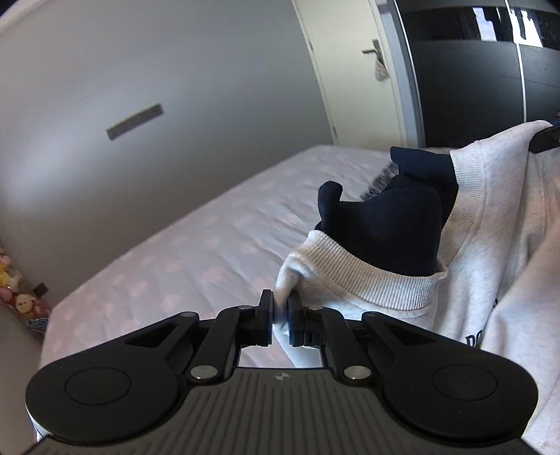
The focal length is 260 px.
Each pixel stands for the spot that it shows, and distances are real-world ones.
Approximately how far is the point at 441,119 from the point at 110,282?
2216 mm

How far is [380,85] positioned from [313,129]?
79.0 centimetres

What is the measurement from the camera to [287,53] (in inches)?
75.39

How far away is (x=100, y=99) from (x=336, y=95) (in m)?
1.983

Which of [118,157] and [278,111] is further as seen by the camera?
[278,111]

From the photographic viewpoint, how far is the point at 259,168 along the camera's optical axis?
6.997 feet

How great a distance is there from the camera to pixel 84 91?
1196mm

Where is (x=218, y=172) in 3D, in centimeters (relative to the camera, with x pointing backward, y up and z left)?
(-194.4, 47.3, 49.0)

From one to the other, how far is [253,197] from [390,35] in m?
1.564

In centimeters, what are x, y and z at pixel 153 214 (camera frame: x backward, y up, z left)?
(-175.0, 13.6, 95.1)

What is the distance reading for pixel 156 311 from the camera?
656 millimetres

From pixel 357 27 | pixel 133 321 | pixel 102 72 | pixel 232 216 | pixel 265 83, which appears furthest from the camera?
pixel 265 83

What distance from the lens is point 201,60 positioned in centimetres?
158.3

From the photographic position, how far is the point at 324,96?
224.8 centimetres

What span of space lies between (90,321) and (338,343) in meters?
0.975

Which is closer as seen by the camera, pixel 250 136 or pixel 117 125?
pixel 117 125

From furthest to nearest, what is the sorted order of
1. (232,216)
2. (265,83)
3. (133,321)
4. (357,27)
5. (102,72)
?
(265,83)
(357,27)
(102,72)
(232,216)
(133,321)

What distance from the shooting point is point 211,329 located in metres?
0.084

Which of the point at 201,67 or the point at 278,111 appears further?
the point at 278,111

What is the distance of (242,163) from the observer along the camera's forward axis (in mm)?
2036

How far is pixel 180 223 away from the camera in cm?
112.0

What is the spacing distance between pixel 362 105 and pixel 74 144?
2.290 meters

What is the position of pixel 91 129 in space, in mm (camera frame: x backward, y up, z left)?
(-1324, 711, 1308)
